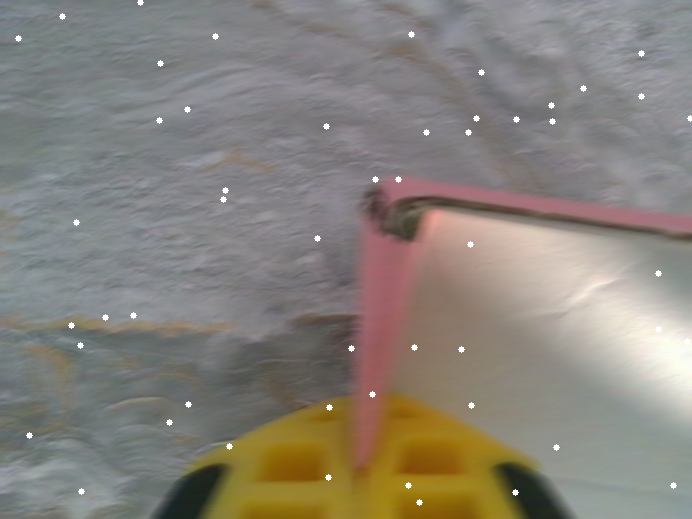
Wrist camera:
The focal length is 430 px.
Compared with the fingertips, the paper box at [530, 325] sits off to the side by 5 cm to the right.
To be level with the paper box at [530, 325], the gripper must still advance 3 cm.
